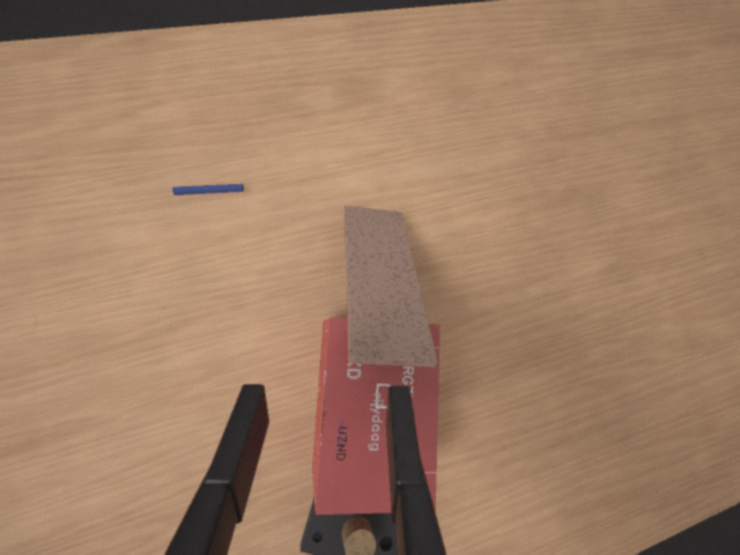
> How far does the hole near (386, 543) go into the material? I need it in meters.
roughly 0.008 m
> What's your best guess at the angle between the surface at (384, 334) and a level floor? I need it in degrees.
roughly 38 degrees
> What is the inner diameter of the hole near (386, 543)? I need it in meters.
roughly 0.010 m
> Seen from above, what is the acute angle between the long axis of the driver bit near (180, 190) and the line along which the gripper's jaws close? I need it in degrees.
roughly 8 degrees
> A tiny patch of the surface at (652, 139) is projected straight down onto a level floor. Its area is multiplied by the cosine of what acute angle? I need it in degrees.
roughly 0 degrees
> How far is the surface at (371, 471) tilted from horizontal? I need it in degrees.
roughly 0 degrees
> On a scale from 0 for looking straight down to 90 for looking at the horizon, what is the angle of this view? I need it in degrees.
roughly 14 degrees
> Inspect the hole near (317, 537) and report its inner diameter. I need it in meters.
roughly 0.007 m
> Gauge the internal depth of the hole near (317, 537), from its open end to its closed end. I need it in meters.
roughly 0.004 m
